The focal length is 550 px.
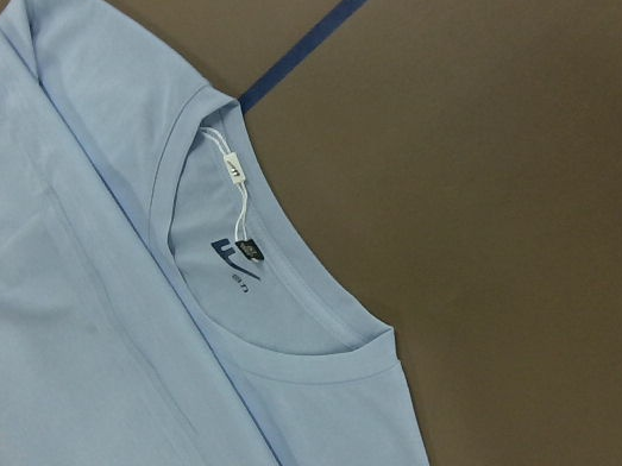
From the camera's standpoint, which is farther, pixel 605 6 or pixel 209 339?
pixel 209 339

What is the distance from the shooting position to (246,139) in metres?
0.30

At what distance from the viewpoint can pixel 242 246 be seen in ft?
1.01

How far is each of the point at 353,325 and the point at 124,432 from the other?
0.546 feet

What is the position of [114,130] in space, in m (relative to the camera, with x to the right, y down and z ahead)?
(-0.118, -0.062, 0.333)

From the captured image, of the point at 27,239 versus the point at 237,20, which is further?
the point at 27,239

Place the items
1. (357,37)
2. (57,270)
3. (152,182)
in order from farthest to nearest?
(57,270), (152,182), (357,37)

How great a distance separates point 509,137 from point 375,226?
7.8 cm

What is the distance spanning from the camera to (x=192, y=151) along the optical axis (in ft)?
1.03

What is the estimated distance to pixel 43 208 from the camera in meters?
0.36

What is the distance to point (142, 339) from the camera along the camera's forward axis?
336mm

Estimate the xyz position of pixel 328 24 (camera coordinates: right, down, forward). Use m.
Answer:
(0.009, -0.108, 0.281)

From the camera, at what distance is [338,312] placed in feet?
0.95

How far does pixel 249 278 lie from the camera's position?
0.31m

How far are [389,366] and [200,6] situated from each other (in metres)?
0.22

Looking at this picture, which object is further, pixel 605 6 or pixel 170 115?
pixel 170 115

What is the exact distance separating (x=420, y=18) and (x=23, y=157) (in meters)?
0.27

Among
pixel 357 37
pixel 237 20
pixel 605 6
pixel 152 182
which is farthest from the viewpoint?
pixel 152 182

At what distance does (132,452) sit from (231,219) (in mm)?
160

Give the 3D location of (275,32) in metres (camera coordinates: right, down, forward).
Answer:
(-0.019, -0.108, 0.292)

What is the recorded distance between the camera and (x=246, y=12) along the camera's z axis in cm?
29.8

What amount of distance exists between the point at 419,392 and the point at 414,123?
135 mm

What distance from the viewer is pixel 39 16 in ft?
1.15
